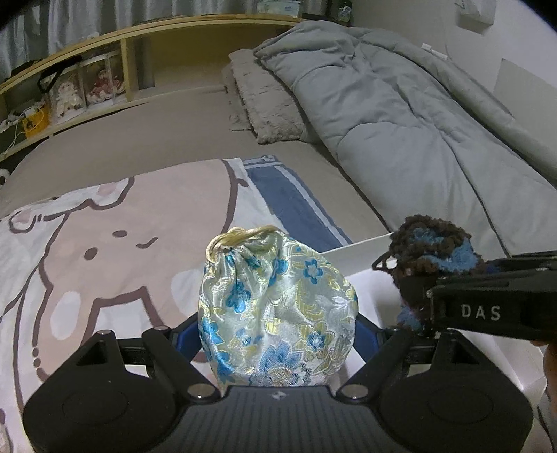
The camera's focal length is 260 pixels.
Q1. Would the spot at (356,182) be farther from the viewpoint than the spot at (163,131)?
A1. no

Q2. For the log: distance between the spot at (173,356) and the spot at (264,58)? No need to be exact.
A2. 69 centimetres

Q3. Let me know the depth of the spot at (264,58). No need to be exact.
A3. 52 centimetres

Q4. depth from camera for the spot at (131,277)
No need to be exact.
A4. 27 centimetres

Q5. For the spot at (157,249) and the spot at (173,356), whose distance to the camera is larger?
A5. the spot at (157,249)

Q6. Looking at this photo, what's the depth of the spot at (108,346)? No need to be exact.
A6. 8 centimetres

